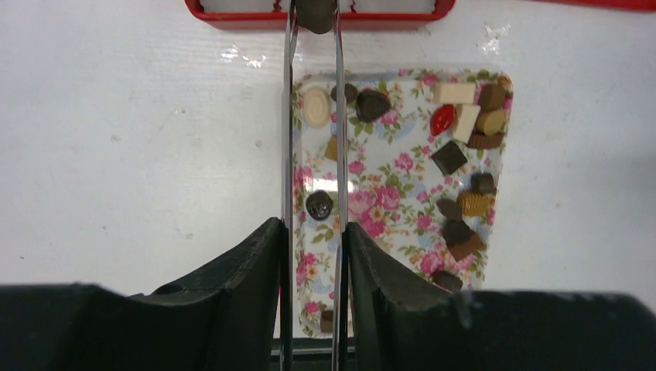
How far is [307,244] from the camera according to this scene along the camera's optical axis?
0.367 m

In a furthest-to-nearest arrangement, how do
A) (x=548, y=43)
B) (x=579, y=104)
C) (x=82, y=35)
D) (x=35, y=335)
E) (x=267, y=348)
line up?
(x=579, y=104), (x=548, y=43), (x=82, y=35), (x=267, y=348), (x=35, y=335)

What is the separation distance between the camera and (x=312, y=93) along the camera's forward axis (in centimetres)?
30.7

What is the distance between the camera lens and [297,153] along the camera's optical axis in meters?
0.333

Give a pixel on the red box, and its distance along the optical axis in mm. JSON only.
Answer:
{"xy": [231, 20], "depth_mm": 245}

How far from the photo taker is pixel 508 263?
0.396 meters

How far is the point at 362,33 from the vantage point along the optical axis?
305 mm

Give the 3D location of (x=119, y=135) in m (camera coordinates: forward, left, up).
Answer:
(0.320, 0.199, 0.052)

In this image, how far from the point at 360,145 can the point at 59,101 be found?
28.5cm

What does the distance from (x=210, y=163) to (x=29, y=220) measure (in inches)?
7.78

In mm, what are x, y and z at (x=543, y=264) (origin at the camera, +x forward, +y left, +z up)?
(400, -262, -91)

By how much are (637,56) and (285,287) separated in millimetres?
415

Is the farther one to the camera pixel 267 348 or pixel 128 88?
pixel 128 88

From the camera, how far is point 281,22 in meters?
0.265

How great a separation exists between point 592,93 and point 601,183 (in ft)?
0.342

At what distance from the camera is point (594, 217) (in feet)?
1.260

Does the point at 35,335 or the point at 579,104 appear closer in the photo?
the point at 35,335

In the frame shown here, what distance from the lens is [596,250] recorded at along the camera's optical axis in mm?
398
